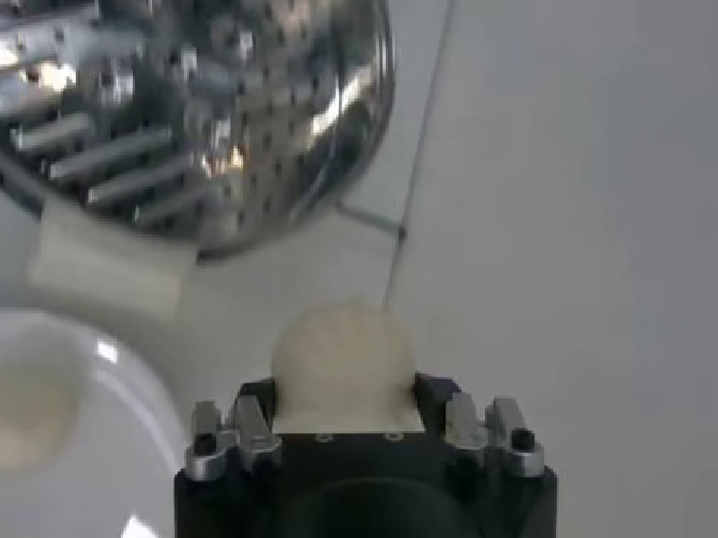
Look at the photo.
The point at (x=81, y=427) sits 39.6 cm from the camera.
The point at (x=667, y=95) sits 90.3 cm from the camera.
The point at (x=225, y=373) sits 47.2 cm from the camera.
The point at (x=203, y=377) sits 45.9 cm from the camera.
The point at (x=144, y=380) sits 41.8 cm from the camera.
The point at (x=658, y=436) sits 80.4 cm from the camera.
